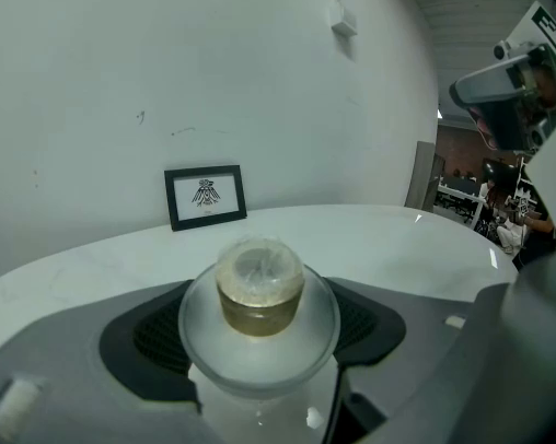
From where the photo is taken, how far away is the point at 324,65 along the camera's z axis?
0.341 m

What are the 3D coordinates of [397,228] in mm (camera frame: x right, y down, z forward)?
(300, 21, 375)

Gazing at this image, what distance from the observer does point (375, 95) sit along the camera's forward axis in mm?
504

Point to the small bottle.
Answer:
(259, 294)

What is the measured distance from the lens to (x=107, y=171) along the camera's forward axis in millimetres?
198

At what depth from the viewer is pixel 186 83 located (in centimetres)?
21.2

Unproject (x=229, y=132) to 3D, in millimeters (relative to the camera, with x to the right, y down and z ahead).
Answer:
(-98, -182, 297)

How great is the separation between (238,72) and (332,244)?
15.40 inches

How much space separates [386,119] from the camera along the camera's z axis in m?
0.598

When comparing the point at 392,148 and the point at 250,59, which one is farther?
the point at 392,148

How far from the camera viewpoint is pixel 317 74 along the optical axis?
34.4cm

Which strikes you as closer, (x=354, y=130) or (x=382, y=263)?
(x=382, y=263)

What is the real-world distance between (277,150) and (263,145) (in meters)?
0.041

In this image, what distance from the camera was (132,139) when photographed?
0.204 meters

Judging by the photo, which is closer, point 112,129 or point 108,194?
point 112,129

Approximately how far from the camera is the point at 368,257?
0.275m

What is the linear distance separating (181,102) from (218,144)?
111 mm

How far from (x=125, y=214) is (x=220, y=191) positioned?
0.657 ft

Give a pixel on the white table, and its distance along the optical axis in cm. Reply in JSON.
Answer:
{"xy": [391, 240], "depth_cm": 32.8}
